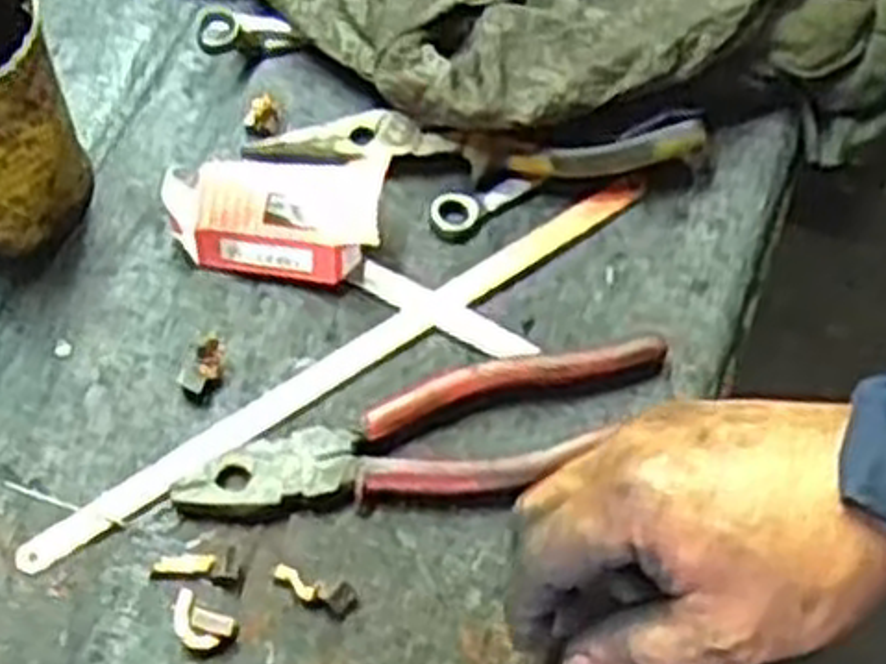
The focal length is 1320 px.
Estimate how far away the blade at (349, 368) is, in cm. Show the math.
Opposite edges: (17, 569), (631, 186)
Physical size ≈ 29.7 cm
Size in pixels = √((631 − 17)² + (569 − 186)²) = 724 px
Depth = focal length × physical size / size in pixels = 1320 × 29.7 / 724 = 54.1 cm
